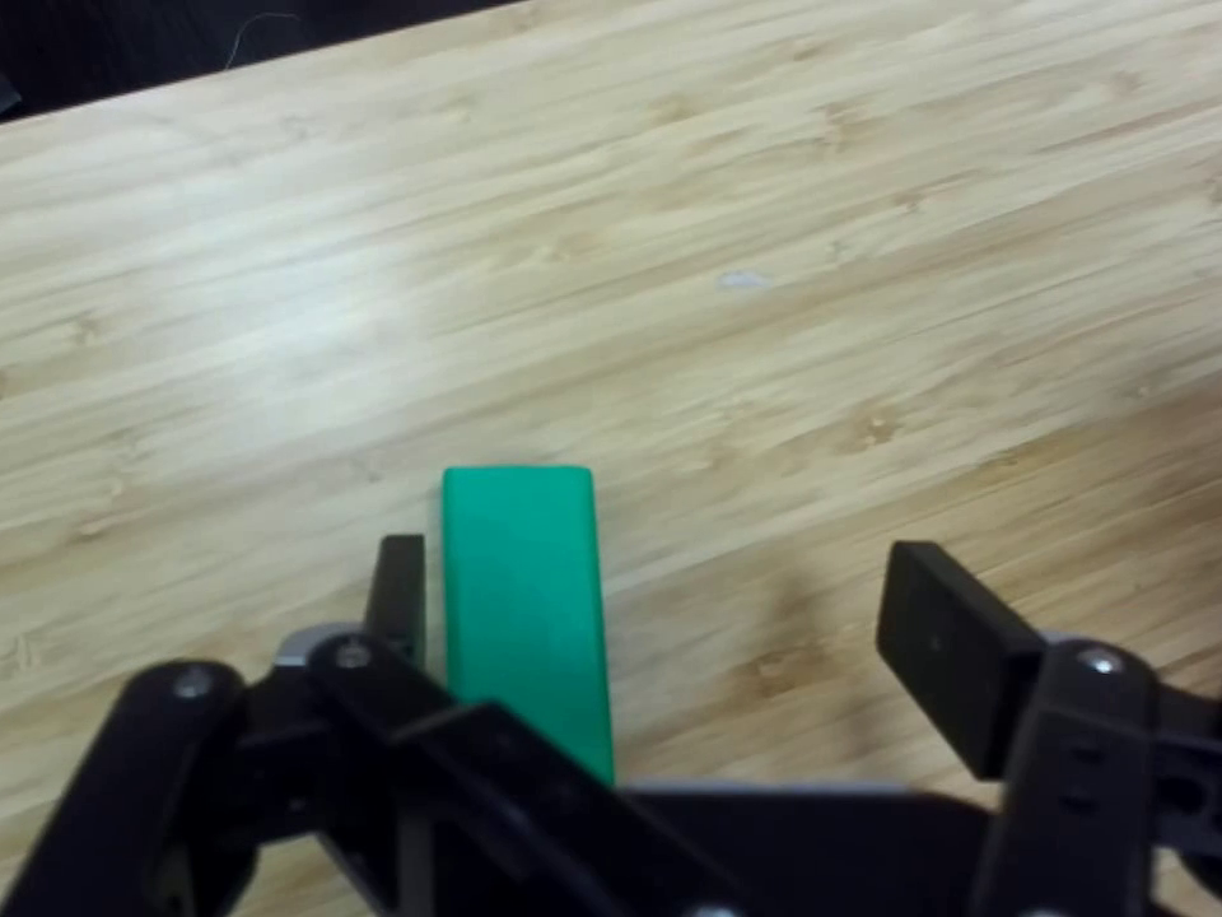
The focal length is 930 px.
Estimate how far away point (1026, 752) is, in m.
0.094
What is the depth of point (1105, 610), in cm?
19.3
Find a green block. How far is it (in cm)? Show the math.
Location: (525, 605)
Edges: (443, 631), (603, 620)
Apparent size = sqrt((603 - 443)^2 + (631 - 620)^2) = 160 px
Physical size: about 2.9 cm
Depth = focal length * physical size / apparent size = 930 * 2.9 / 160 = 16.9 cm
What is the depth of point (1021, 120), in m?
0.226
